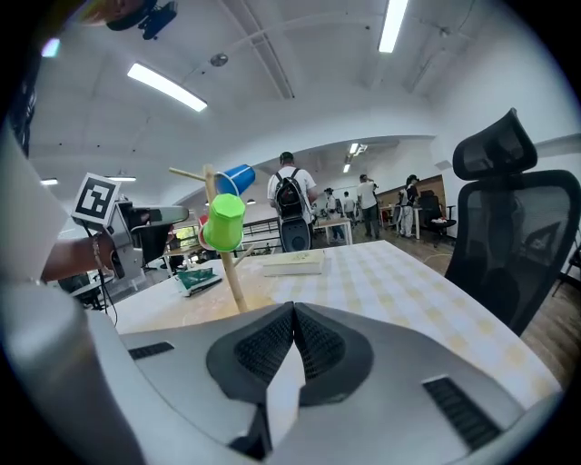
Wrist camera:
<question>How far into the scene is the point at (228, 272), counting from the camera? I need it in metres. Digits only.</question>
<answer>0.27</answer>
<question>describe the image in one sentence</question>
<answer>A wide-angle gripper view of a table with a checked cloth, where colorful cups hang on a wooden rack, with an office chair to the right and people standing in the background.</answer>
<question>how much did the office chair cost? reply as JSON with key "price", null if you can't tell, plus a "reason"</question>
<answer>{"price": null, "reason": "can't tell the cost from a photo"}</answer>
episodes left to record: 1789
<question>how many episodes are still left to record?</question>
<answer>1789 episodes</answer>
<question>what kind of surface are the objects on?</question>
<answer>table with a checked cloth</answer>
